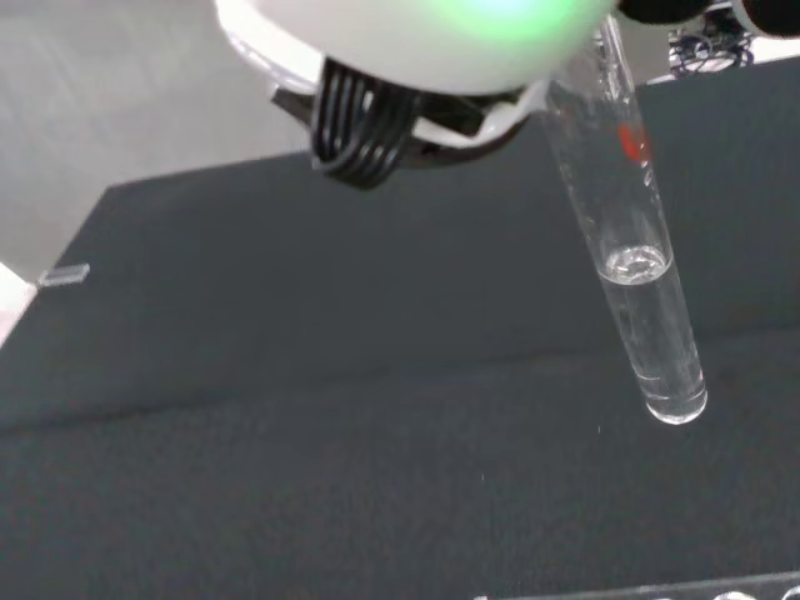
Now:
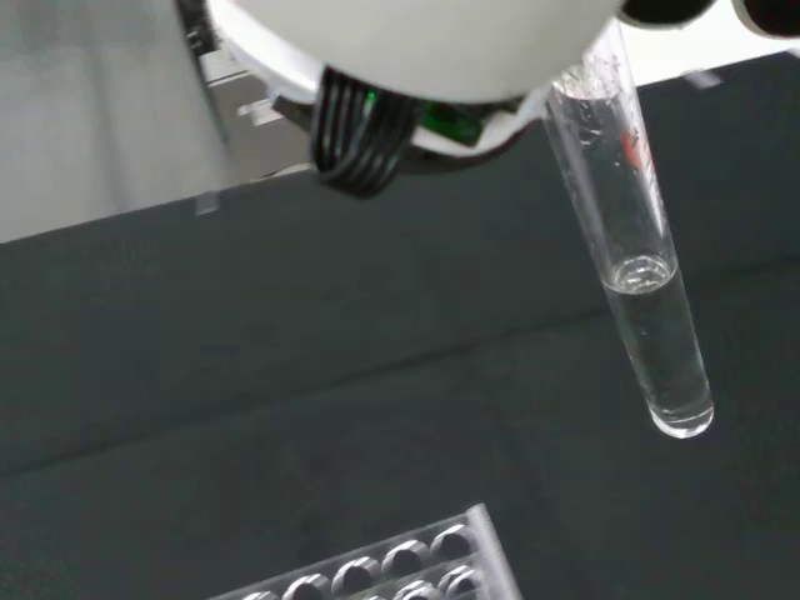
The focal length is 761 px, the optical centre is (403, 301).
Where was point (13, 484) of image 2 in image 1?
[433, 386]
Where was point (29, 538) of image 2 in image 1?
[461, 448]
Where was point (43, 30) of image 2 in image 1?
out of view
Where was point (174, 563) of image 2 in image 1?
[646, 510]
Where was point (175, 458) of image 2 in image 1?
[620, 386]
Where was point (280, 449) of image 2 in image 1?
[762, 396]
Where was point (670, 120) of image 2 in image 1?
out of view
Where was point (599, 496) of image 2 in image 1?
out of view
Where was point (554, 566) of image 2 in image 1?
out of view
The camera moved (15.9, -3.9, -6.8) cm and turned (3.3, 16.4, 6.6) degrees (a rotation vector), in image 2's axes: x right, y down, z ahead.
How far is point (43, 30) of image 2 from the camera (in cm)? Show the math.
In image 1: out of view, so can't triangulate
Depth ≈ 196.8 cm
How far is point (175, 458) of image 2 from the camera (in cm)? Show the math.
In image 1: (620, 386)
Lens distortion: small
Without the rotation = (620, 386) rotated by (-3.3, -16.4, -6.6) degrees = (408, 414)
Parallax in x = 408 - 175 = 233 px
Pixels from centre = 408 - 403 = 5 px
Depth = (focal length · move right - pixels from centre · move ahead) / parallax = (761 · 15.9 - 5 · (-6.8)) / 233 = (12099.9 - (-34)) / 233 = 12133.9 / 233 = 52.1 cm
